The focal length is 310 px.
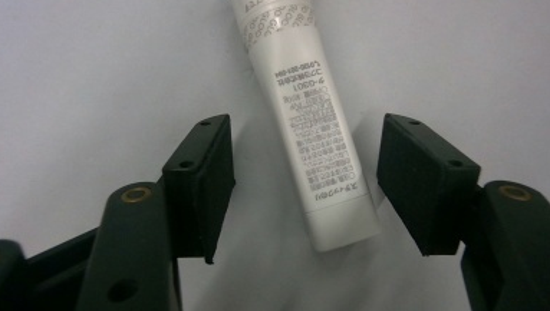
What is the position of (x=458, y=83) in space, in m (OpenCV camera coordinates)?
(0.067, -0.026, 0.110)

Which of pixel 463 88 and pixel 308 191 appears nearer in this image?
pixel 308 191

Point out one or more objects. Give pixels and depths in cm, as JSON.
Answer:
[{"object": "white tube", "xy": [308, 123], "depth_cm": 8.8}]

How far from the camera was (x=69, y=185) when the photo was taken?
0.354 feet

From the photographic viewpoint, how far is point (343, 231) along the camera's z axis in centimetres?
8.6

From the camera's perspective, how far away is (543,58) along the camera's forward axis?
0.11 meters

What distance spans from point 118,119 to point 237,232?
0.188ft

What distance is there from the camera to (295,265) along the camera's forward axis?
0.10 metres

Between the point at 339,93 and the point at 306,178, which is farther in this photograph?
the point at 339,93

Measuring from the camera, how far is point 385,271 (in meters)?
0.10

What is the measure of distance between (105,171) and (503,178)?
0.452ft

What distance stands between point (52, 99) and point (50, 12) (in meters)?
0.03

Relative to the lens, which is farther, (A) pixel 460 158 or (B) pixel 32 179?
(B) pixel 32 179

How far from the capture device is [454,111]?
0.11 meters

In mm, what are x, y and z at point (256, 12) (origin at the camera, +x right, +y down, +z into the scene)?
(-5, -42, 91)

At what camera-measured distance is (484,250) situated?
0.06 m

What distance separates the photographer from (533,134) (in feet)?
0.35

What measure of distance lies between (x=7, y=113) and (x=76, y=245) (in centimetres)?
7.9
